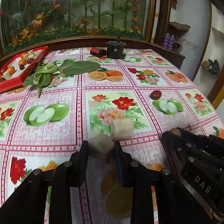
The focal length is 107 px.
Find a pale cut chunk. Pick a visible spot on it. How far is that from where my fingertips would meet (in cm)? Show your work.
Where the fingertips would meet: at (100, 144), depth ≈ 13.1 cm
Pale cut chunk: at (122, 127), depth ≈ 12.4 cm
Forward = object depth - fingertip depth = 12.4 - 13.1 = -0.7 cm
Right of the fingertips ≈ 2.6 cm
Down from the fingertips ≈ -2.2 cm
Distance = sqrt(forward^2 + right^2 + down^2) = sqrt((-0.7)^2 + 2.6^2 + (-2.2)^2) = 3.5 cm
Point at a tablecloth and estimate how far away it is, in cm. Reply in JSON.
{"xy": [50, 134], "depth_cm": 13.7}
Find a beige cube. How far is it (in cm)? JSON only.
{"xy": [100, 143], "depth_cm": 10.6}
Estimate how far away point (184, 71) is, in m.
1.093
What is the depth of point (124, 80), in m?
0.237
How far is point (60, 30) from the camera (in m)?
0.776
